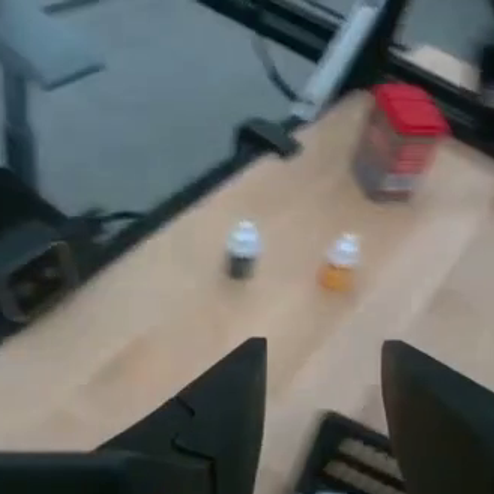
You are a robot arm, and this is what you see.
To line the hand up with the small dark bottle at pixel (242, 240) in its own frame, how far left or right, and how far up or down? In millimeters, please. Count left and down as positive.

[42, 40]

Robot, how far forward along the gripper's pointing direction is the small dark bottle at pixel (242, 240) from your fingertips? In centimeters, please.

22.2

